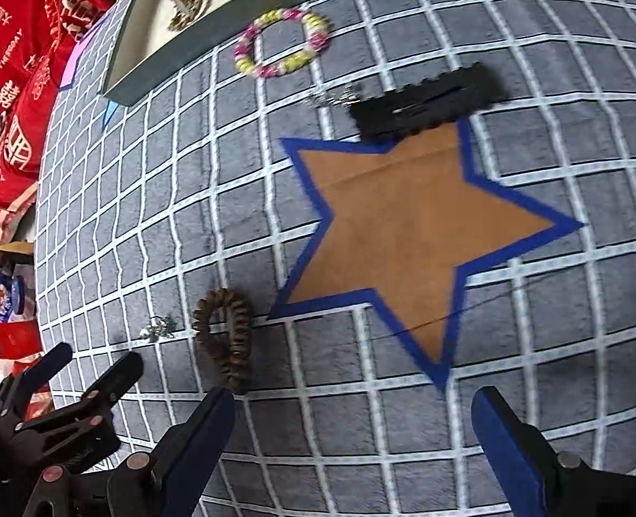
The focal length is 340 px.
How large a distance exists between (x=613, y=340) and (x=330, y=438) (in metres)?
0.159

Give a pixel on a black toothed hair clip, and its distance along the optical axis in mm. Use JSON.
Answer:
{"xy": [420, 98], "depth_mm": 156}

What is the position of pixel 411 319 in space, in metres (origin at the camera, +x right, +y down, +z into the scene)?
(0.044, 0.029, 0.153)

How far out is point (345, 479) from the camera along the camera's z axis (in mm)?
159

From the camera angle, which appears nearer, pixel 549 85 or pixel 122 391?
pixel 549 85

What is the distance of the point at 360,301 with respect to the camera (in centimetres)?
16.4

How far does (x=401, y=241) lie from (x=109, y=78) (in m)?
0.314

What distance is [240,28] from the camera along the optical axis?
0.707 ft

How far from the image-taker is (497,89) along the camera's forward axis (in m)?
0.141

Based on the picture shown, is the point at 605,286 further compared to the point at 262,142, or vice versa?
the point at 262,142

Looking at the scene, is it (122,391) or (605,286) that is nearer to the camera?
(605,286)

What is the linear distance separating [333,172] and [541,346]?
0.137m

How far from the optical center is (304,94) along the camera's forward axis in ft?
0.619

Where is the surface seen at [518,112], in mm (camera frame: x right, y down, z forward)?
(99, -79, 138)

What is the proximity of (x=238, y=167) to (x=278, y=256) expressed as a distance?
0.066 m

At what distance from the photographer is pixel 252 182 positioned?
197 millimetres

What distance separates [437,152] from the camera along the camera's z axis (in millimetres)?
154

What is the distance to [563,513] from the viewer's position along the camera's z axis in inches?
1.60
